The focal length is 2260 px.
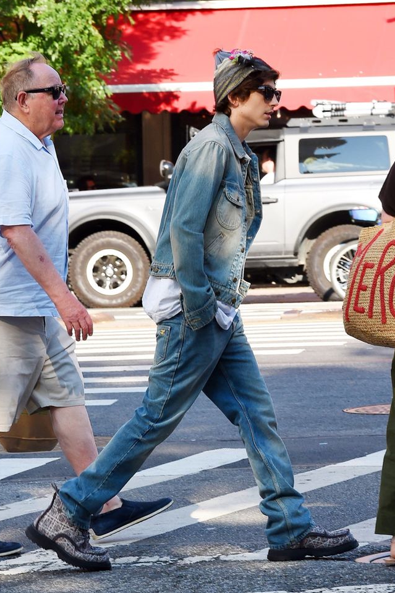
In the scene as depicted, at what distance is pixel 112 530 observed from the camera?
9112 millimetres

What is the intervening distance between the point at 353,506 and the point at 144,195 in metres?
20.7

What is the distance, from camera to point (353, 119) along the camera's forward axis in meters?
30.2

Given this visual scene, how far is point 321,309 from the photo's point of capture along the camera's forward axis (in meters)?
28.6

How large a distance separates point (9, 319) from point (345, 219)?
71.1ft

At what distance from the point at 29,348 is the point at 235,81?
1.31 m

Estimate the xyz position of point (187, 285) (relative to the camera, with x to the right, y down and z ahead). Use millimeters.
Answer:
(-35, -39, 8071)

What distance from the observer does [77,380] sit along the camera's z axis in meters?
9.03

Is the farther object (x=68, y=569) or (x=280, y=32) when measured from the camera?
(x=280, y=32)

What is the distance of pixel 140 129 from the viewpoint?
4135 cm

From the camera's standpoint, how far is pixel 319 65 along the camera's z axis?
35.8 m

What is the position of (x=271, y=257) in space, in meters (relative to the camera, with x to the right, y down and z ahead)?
(1.00, -0.52, 30.42)

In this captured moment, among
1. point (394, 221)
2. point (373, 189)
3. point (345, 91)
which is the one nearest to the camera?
point (394, 221)

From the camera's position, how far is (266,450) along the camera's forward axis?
8.67 meters

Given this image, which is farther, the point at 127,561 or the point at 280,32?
the point at 280,32

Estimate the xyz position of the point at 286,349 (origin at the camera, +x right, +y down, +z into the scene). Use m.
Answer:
(0.88, 0.53, 22.50)

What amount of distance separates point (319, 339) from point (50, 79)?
15161 millimetres

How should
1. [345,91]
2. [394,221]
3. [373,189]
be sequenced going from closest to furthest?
[394,221] → [373,189] → [345,91]

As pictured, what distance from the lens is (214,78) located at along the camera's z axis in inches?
341

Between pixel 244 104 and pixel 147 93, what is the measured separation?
89.3ft

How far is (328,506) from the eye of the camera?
1044 centimetres

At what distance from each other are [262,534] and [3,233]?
6.22 feet

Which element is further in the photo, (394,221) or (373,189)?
(373,189)
